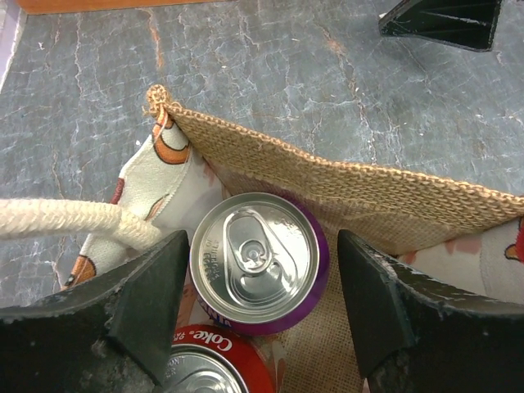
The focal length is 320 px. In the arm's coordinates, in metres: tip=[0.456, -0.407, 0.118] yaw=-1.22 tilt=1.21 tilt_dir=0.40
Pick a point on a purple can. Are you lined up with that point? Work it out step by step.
Purple can: at (259, 259)
Going straight down, the gripper lands at: (261, 237)
Gap right in the picture ≈ 0.002 m
Gap up in the picture ≈ -0.012 m
Picture right, in the arm's axes = (cos(yaw), sin(yaw)) = (cos(-1.22), sin(-1.22)) = (0.344, -0.939)
Picture up, in the arm's axes = (-sin(yaw), cos(yaw)) = (0.939, 0.344)
Move = gap right × picture right + gap up × picture up = 0.002 × (0.344, -0.939) + (-0.012) × (0.939, 0.344) = (-0.011, -0.006) m
New position = tip + move = (0.456, -0.407) + (-0.011, -0.006) = (0.445, -0.413) m
Distance to move = √((-0.011)² + (-0.006)²) = 0.013 m
Lined up (within 0.02 m)? 0.013 < 0.02, so yes
